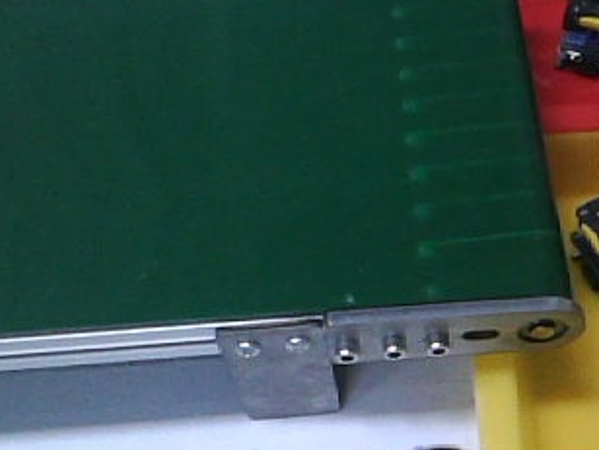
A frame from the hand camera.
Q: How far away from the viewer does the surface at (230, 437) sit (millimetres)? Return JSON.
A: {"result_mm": 350}
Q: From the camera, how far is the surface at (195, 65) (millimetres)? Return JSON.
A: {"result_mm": 351}
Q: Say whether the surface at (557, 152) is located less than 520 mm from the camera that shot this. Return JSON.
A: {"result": true}
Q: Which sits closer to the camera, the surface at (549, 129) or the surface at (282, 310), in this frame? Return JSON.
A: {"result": "surface at (282, 310)"}
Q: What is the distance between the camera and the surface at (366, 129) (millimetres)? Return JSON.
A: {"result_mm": 329}
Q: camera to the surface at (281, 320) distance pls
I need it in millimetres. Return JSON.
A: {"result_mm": 293}
